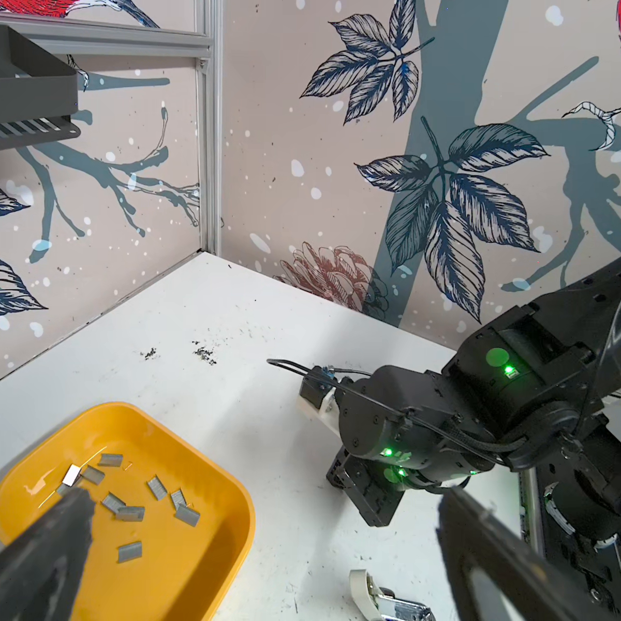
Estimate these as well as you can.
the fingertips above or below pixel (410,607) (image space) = Above.
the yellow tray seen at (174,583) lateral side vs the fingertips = Left.
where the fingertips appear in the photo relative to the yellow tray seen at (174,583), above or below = Above.
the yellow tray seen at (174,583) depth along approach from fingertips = 13.5 cm.
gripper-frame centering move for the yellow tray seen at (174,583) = Left by 8.7 cm / down by 30.3 cm.
